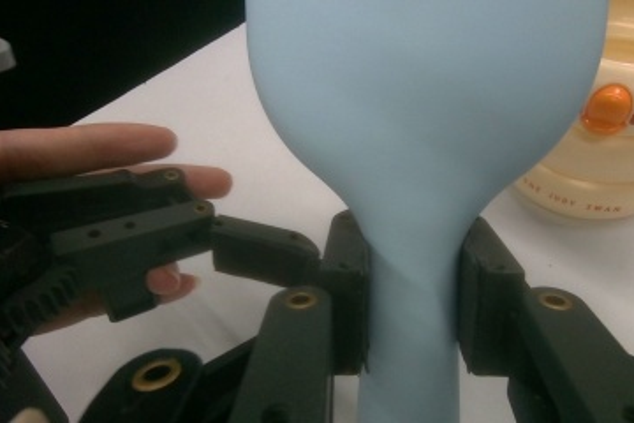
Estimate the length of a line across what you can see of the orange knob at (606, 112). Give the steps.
Physical span ≈ 2.1 cm
Edge pixels: (606, 85), (606, 134)
Apparent span = 134 - 85 = 49 px
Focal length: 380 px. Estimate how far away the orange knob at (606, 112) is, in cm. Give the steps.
Depth = focal length * physical span / apparent span = 380 * 2.1 / 49 = 16.3 cm
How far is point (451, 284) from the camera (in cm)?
8.6
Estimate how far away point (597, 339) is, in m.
0.060
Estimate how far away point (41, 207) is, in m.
0.123
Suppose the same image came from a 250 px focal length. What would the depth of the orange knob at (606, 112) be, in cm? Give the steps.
Depth = focal length * physical span / apparent span = 250 * 2.1 / 49 = 10.7 cm
